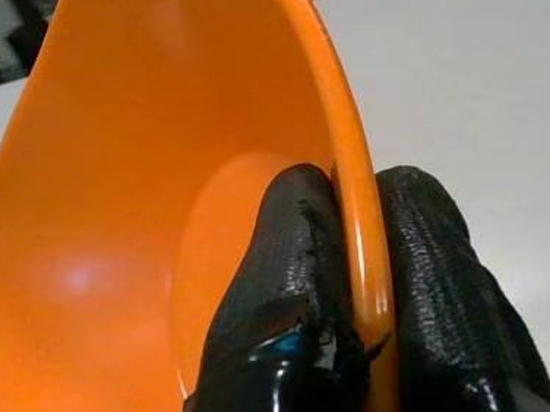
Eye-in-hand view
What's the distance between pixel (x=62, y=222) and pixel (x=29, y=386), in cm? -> about 5.2 cm
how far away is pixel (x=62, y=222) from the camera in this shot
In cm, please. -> about 19.9 cm
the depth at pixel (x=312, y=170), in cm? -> about 8.0 cm
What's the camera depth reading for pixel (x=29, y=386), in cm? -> about 19.8 cm
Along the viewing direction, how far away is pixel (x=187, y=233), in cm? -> about 18.2 cm
